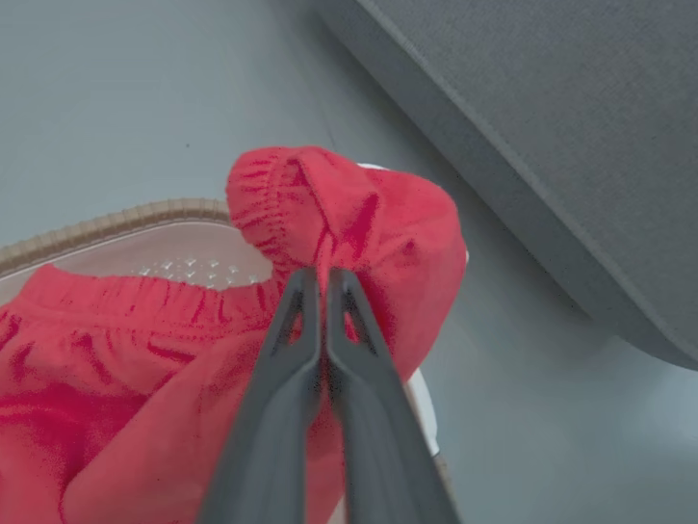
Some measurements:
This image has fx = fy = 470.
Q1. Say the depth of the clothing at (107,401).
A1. about 15.5 centimeters

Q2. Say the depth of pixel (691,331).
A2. about 32.7 centimeters

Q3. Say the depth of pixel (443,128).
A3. about 40.9 centimeters

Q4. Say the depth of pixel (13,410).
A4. about 16.3 centimeters

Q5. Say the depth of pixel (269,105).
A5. about 47.0 centimeters

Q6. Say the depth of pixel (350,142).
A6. about 48.1 centimeters

